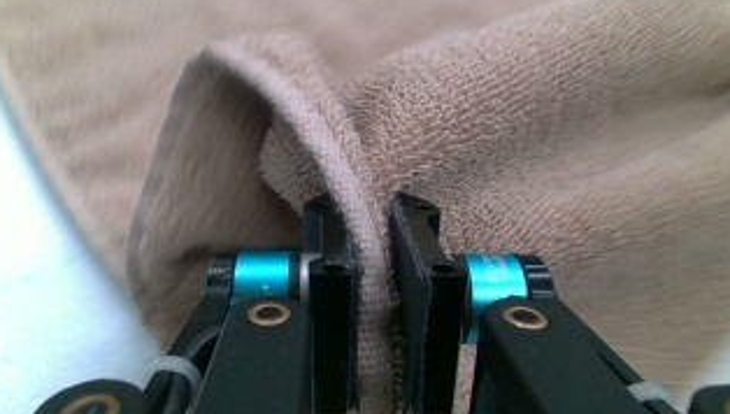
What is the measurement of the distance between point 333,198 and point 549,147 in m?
0.091

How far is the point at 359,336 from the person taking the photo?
0.092 meters

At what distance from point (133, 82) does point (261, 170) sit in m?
0.114

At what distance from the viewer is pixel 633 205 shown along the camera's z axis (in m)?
0.161

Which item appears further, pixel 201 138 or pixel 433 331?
pixel 201 138

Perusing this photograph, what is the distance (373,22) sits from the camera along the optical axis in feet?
0.876

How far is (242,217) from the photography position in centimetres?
13.5

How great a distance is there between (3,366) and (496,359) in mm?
138

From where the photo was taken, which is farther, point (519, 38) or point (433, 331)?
point (519, 38)

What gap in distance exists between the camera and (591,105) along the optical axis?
0.171m

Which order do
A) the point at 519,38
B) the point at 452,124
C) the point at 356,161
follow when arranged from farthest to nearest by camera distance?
the point at 519,38 → the point at 452,124 → the point at 356,161

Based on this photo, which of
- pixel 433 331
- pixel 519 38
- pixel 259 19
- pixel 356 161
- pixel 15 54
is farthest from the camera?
pixel 259 19

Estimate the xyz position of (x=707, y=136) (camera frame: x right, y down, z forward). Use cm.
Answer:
(11.8, -2.5, 18.6)

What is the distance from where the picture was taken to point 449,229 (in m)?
0.139

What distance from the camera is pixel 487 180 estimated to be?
151mm

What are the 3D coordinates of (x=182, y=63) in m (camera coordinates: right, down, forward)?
(-0.082, -0.064, 0.220)

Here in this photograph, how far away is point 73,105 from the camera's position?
19.3 centimetres

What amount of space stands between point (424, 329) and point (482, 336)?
0.036 feet

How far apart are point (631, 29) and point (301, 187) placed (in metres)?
0.129

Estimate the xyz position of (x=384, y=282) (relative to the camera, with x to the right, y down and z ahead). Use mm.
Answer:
(3, 14, 95)

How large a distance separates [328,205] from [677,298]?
14.9 centimetres

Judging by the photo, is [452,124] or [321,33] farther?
[321,33]

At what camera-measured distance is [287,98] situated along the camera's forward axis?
0.319 feet
